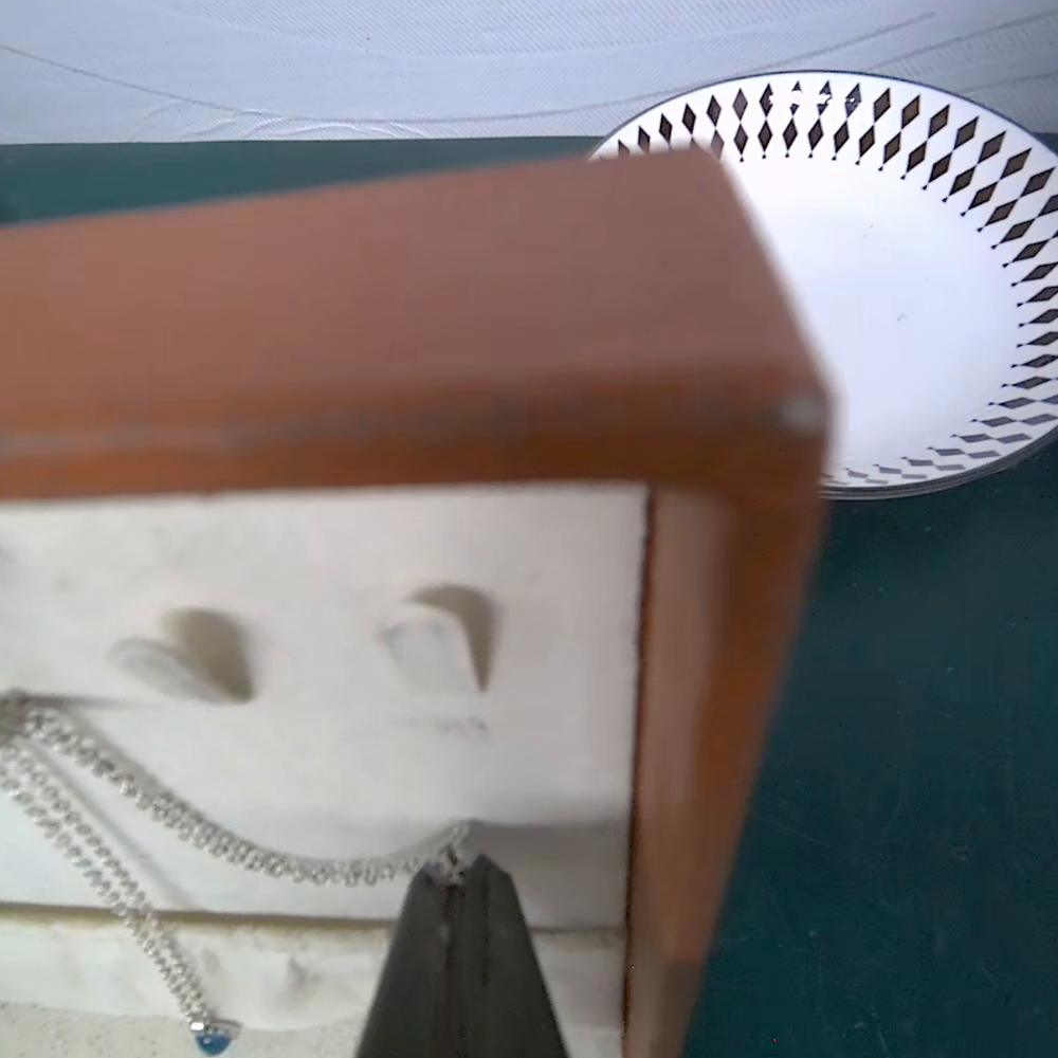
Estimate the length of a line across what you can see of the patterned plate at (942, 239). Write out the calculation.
Actual size ≈ 18.8 cm
Edge pixels: (774, 74), (1033, 449)
Size in the image = √((1033 - 774)² + (449 - 74)²) = 456 px
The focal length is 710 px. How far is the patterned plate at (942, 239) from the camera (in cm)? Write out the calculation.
Distance = focal length · actual size / size in the image = 710 · 18.8 / 456 = 29.3 cm
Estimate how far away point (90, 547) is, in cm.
6.9
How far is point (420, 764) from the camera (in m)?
0.09
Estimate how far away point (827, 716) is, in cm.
23.5
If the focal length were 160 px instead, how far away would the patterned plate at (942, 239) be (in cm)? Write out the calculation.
Distance = focal length · actual size / size in the image = 160 · 18.8 / 456 = 6.6 cm
